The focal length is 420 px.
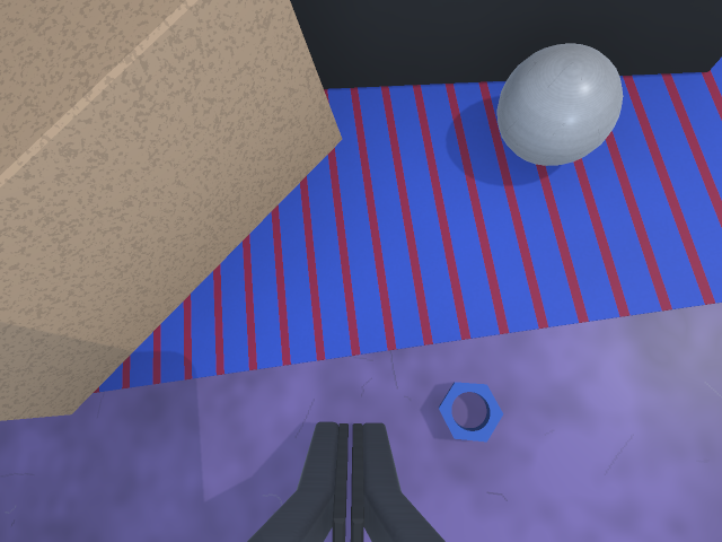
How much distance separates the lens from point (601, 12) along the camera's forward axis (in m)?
0.100

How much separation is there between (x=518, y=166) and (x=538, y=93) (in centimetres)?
2.6

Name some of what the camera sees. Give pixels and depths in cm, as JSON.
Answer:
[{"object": "nut", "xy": [483, 427], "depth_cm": 9.7}, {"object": "ball", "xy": [560, 104], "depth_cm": 9.3}]

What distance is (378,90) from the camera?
132mm

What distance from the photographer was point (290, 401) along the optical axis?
113 millimetres

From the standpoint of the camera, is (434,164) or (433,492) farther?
(434,164)

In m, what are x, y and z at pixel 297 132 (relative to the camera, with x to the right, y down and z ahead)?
(-0.017, -0.037, 0.111)

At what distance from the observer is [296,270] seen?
12.1 cm

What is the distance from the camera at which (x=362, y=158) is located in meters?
0.127

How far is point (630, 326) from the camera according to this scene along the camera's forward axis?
104 millimetres

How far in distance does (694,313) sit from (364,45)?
4.29 inches

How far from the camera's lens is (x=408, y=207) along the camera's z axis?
4.74 inches

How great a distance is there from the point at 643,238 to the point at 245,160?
10.3 centimetres

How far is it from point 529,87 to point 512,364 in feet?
0.217

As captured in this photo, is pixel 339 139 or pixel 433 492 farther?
pixel 339 139

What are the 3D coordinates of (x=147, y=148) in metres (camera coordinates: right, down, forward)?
(-0.041, -0.024, 0.081)

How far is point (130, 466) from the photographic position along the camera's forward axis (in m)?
0.116
